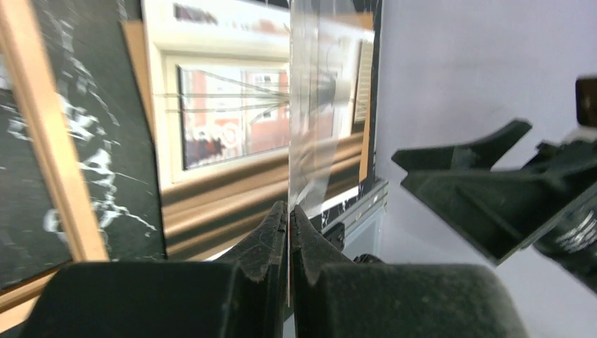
(1) Estimate the pane at (233,96)'s real width, not how big it looks in the image. Reply in plain English.
Solution: I'd estimate 10.1cm.
(2) From this vantage point, how far off is the pane at (233,96)? Reply in plain English.
Solution: The pane at (233,96) sits about 33.2cm away.
